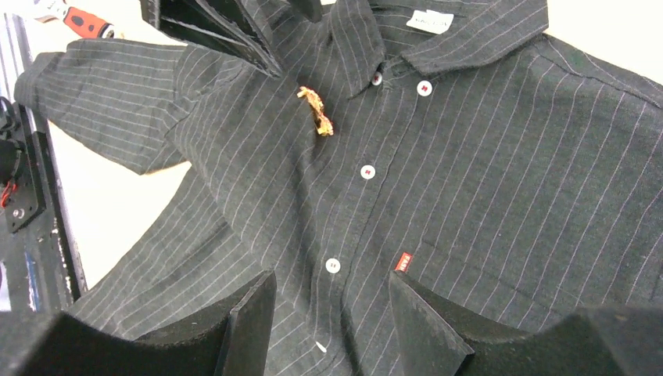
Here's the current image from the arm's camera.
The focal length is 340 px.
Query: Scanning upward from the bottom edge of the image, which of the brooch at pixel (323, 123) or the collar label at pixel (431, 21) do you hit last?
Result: the collar label
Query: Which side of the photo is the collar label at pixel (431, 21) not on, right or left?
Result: left
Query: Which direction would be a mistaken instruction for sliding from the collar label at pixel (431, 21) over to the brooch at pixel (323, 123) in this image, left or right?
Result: right
